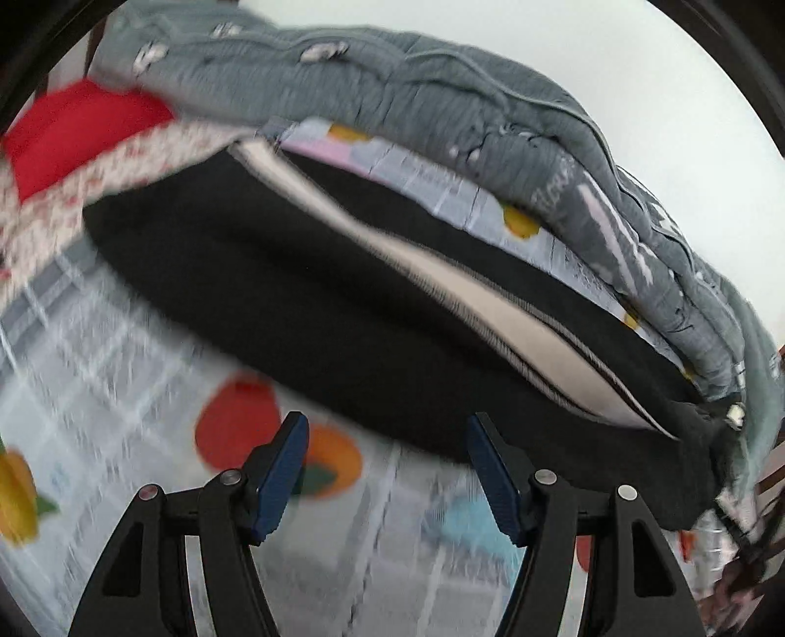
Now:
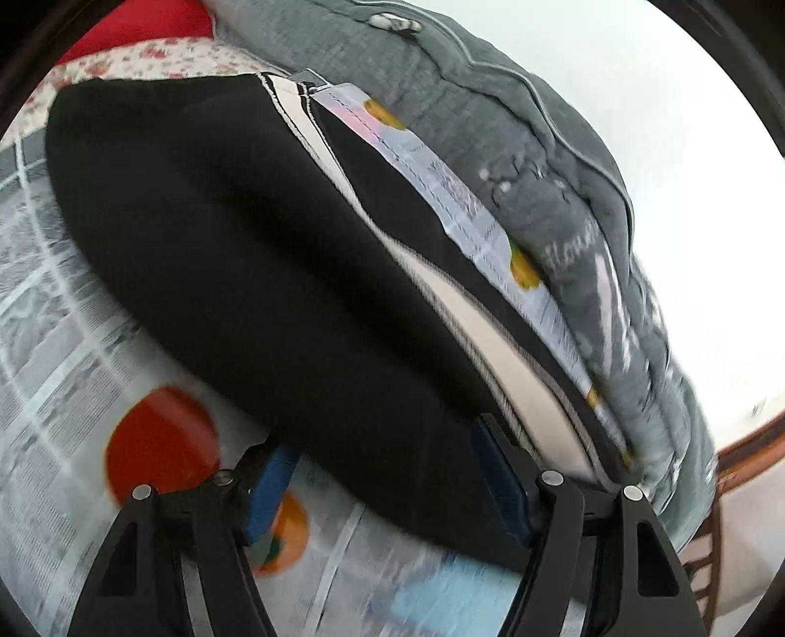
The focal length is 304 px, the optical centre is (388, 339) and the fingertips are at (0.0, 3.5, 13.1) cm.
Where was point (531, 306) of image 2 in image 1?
[536, 252]
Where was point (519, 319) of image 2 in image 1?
[526, 267]
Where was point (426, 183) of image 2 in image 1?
[404, 179]
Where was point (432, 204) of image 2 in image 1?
[413, 195]
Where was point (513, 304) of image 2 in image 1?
[518, 255]
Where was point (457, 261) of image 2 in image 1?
[449, 236]
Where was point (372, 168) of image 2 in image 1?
[349, 187]
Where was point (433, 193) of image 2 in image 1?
[412, 186]
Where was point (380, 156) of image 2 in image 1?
[353, 174]
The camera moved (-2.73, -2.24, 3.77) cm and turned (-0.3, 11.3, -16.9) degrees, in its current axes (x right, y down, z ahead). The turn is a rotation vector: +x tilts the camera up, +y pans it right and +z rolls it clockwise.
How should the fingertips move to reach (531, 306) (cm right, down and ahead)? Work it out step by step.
Match in image 1: (536, 252)
Lens distortion: too large to triangulate
Depth by eye ≈ 32.3 cm
Right of the camera ≈ 16.6 cm
Down from the camera ≈ -3.8 cm
From the fingertips = (right, down, depth) - fingertips = (16.6, -3.8, 32.3) - (0.0, 3.5, 13.1) = (16.6, -7.3, 19.2) cm
Is that point where the fingertips would close? no
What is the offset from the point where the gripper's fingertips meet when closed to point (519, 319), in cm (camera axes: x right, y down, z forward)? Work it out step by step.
Match in image 1: (526, 267)
Lens distortion: too large to triangulate
Depth by eye ≈ 29.4 cm
Right of the camera ≈ 13.6 cm
Down from the camera ≈ -2.1 cm
From the fingertips = (right, down, depth) - fingertips = (13.6, -2.1, 29.4) - (0.0, 3.5, 13.1) = (13.6, -5.6, 16.3) cm
Is that point where the fingertips would close? no
